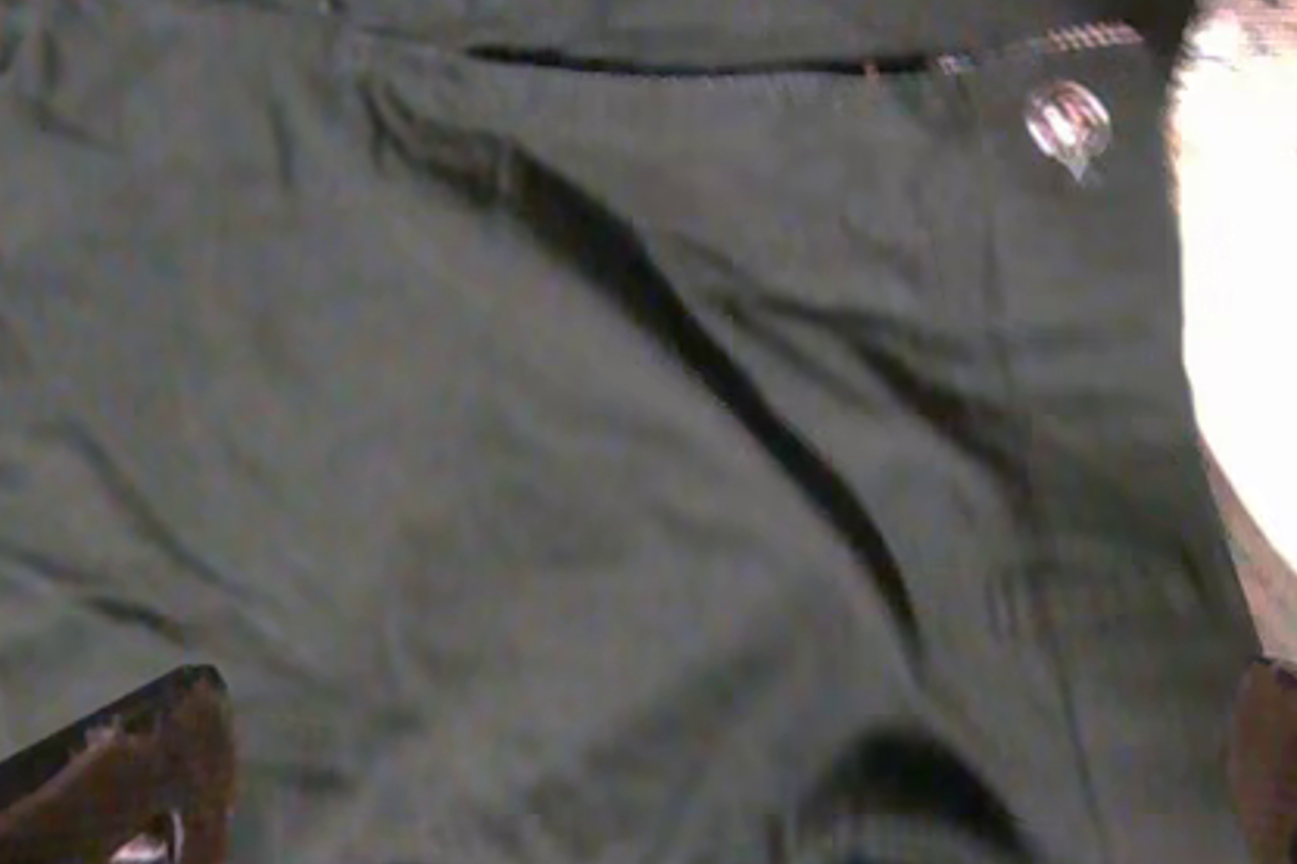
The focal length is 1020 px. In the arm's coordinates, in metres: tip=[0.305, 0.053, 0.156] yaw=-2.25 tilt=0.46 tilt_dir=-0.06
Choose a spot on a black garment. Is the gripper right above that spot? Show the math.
Black garment: pixel (487, 335)
Going straight down, the gripper lands at: (910, 479)
Offset right in the picture ≈ -0.118 m
Offset up in the picture ≈ 0.035 m
Picture right, in the arm's axes = (cos(yaw), sin(yaw)) = (cos(-2.25), sin(-2.25)) = (-0.628, -0.778)
Picture up, in the arm's axes = (-sin(yaw), cos(yaw)) = (0.778, -0.628)
Move = offset right × picture right + offset up × picture up = -0.118 × (-0.628, -0.778) + 0.035 × (0.778, -0.628) = (0.101, 0.070) m
Goal = tip + move = (0.305, 0.053) + (0.101, 0.070) = (0.406, 0.123) m
Distance to move = √(0.101² + 0.070²) = 0.123 m
Lined up (within 0.02 m)? 0.123 ≥ 0.02, so no
